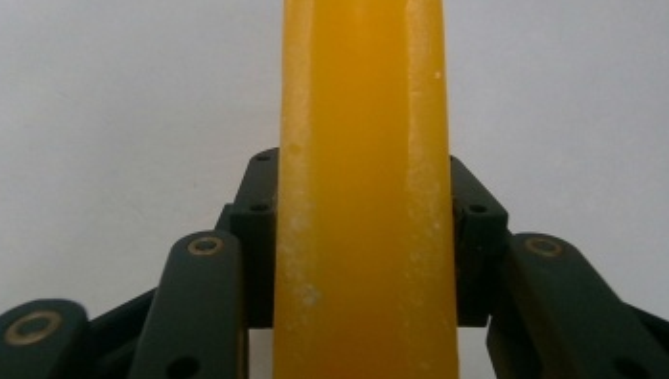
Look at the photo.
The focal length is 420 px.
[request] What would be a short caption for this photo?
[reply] Gripper with a yellow-orange bar
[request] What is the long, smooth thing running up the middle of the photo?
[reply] A waxy-looking, yellowish bar
[request] I'd like the distance from the camera to the orange block at (363, 192). (Unit: cm) Answer in JSON.
[reply] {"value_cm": 7.6}
[request] Camera-wise, pixel (177, 94) or pixel (192, 312), which is closer? Answer in JSON.
[reply] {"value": "pixel (192, 312)"}
[request] Which is closer to where the photo was taken from, pixel (485, 291) or pixel (618, 201)? Answer in JSON.
[reply] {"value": "pixel (485, 291)"}
[request] Distance of pixel (119, 12) from the lens, in cm? Answer in JSON.
[reply] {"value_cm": 14.5}
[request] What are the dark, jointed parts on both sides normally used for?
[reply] They are used to grasp and hold objects.
